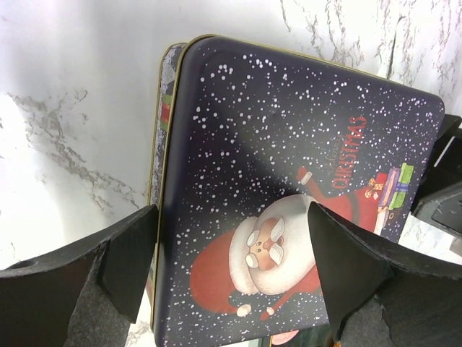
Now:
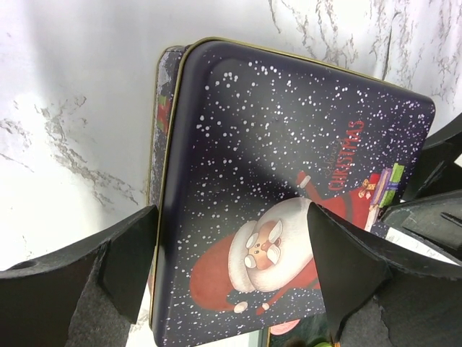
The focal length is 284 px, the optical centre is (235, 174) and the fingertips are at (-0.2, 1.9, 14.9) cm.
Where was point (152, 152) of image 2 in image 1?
[155, 155]
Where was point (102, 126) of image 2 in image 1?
[103, 123]
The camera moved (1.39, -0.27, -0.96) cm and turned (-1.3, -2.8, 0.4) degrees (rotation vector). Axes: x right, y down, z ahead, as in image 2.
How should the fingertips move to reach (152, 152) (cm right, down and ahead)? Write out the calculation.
Same point in image 1: (155, 155)
Lens distortion: small
With the camera's turn undone = (155, 155) rotated by (1.3, 2.8, -0.4) degrees = (170, 149)
Shift in x = 170 − 152 = 18 px
Pixels from centre = 170 − 235 = -65 px
Depth = (focal length × move right − pixels from centre × move ahead) ÷ shift = (284 × 1.39 − (-65) × (-0.96)) ÷ 18 = (394.76 − 62.4) ÷ 18 = 332.36 ÷ 18 = 18.5 cm
Right of the camera = (x − centre x) × depth ÷ focal length = (152 − 235) × 18.5 ÷ 284 = -5.4 cm
Down from the camera = (y − centre y) × depth ÷ focal length = (152 − 174) × 18.5 ÷ 284 = -1.4 cm
From the fingertips = (right, down, depth) − fingertips = (-5.4, -1.4, 18.5) − (-0.2, 1.9, 14.9) = (-5.2, -3.3, 3.6) cm
Between the fingers? no
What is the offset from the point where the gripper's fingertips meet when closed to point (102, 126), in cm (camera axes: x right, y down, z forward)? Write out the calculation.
Same point in image 1: (103, 123)
Lens distortion: small
With the camera's turn undone = (103, 123) rotated by (1.3, 2.8, -0.4) degrees = (119, 118)
Shift in x = 119 − 102 = 17 px
Pixels from centre = 119 − 235 = -116 px
Depth = (focal length × move right − pixels from centre × move ahead) ÷ shift = (284 × 1.39 − (-116) × (-0.96)) ÷ 17 = (394.76 − 111.36) ÷ 17 = 283.4 ÷ 17 = 16.7 cm
Right of the camera = (x − centre x) × depth ÷ focal length = (102 − 235) × 16.7 ÷ 284 = -7.8 cm
Down from the camera = (y − centre y) × depth ÷ focal length = (126 − 174) × 16.7 ÷ 284 = -2.8 cm
From the fingertips = (right, down, depth) − fingertips = (-7.8, -2.8, 16.7) − (-0.2, 1.9, 14.9) = (-7.6, -4.7, 1.8) cm
Between the fingers? no
